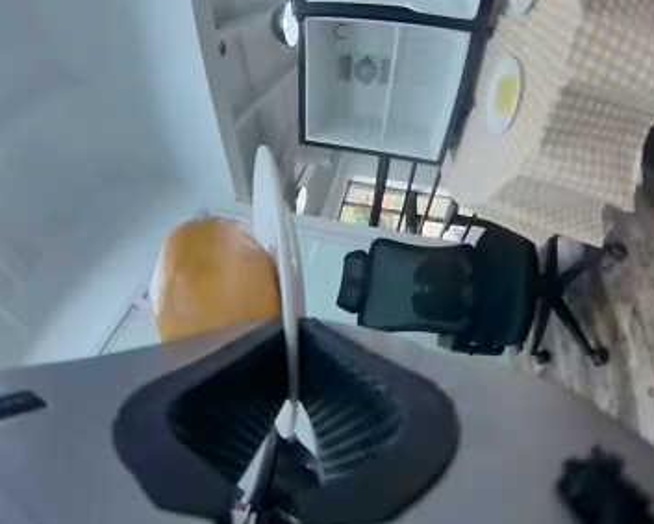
Prompt: how far away is the spot at pixel (254, 100) from the camera in this shot
Response: ~3.95 m

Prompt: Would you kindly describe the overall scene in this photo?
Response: The view is turned sideways and shows an indoor room with a black office chair, a table with a checked cloth, and pale walls. In the foreground, a gripper is at a white plate standing on edge in a black, ribbed holder, with a rounded orange object nearby.

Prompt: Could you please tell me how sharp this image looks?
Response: The image is rather soft and blurry, with little fine detail.

Prompt: What's the depth of the spot at pixel (377, 274) in this frame?
Response: ~1.54 m

Prompt: Say how much deeper the spot at pixel (493, 195) sits than the point at (213, 278).
Response: ~0.42 m

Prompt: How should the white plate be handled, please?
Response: Grip its rim gently and keep it steady.

Prompt: The spot at pixel (191, 136) closer than 5 m to the lens?
Response: yes

